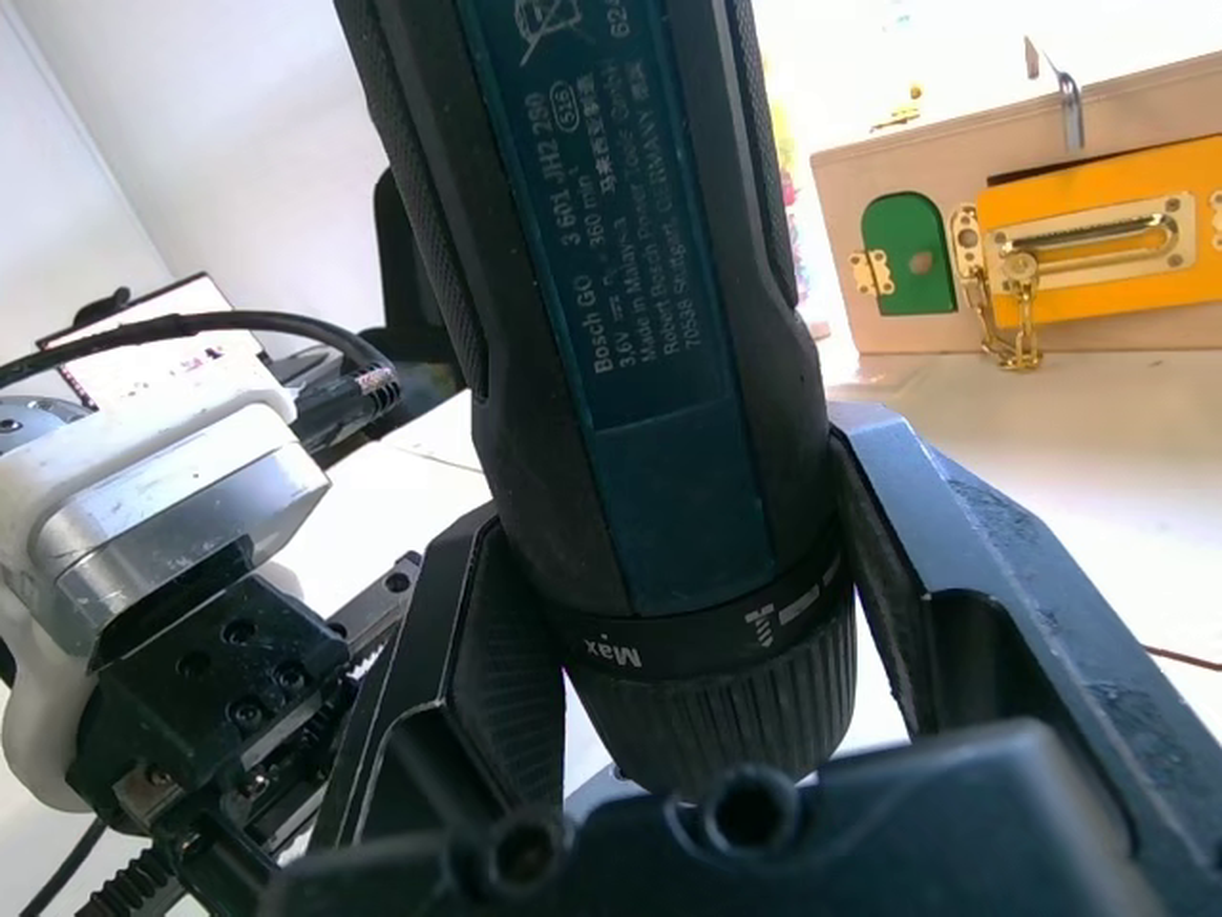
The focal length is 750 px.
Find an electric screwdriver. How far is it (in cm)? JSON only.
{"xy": [579, 144], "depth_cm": 5.8}
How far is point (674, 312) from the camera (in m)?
0.062
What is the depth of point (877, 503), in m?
0.066
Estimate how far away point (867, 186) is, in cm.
40.6
